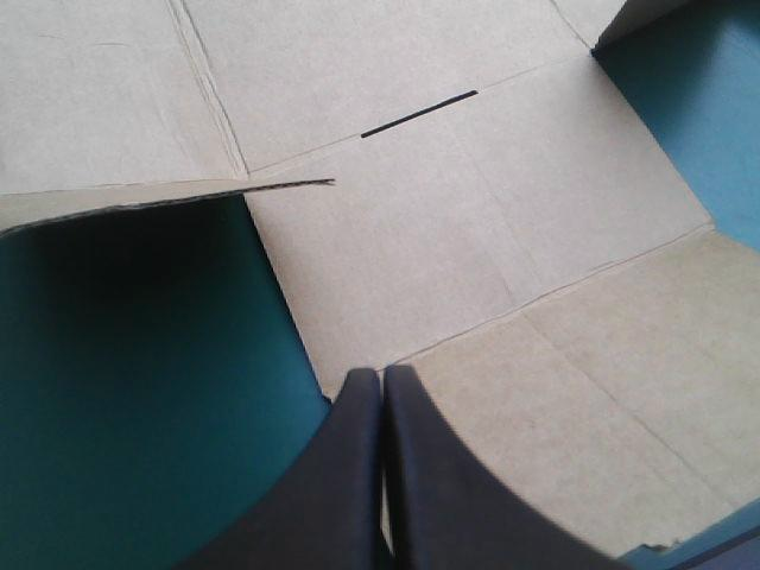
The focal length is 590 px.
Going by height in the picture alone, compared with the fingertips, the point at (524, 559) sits lower.
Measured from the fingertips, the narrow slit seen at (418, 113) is 18 centimetres away.
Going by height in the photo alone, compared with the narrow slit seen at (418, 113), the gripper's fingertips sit lower.
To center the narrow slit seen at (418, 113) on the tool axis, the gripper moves 2 centimetres right and 4 centimetres up.
